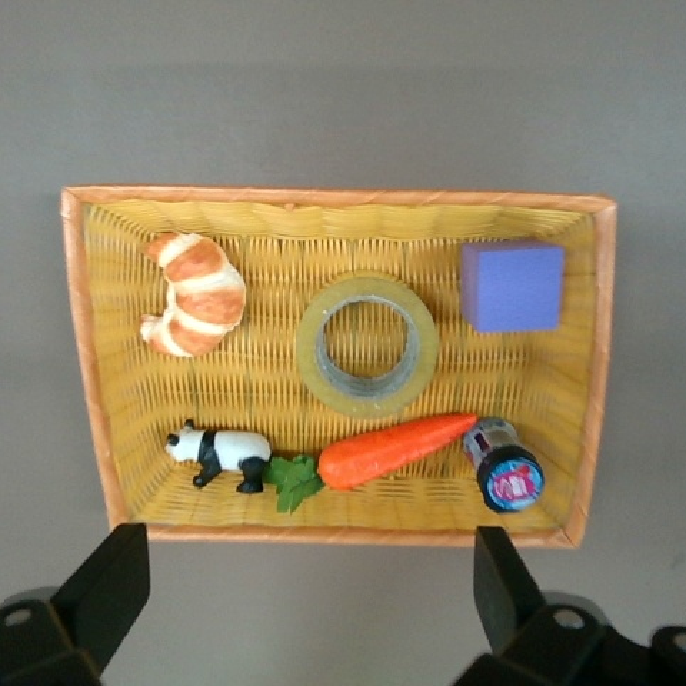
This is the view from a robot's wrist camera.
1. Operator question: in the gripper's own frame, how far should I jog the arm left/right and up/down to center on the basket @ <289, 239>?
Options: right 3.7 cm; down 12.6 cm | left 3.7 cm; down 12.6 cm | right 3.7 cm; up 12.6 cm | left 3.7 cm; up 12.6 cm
left 3.7 cm; up 12.6 cm
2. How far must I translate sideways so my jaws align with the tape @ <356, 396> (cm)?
right 1.8 cm
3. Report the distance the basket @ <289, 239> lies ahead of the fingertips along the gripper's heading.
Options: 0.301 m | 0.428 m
0.301 m
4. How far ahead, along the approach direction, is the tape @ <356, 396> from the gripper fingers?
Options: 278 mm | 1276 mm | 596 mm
278 mm
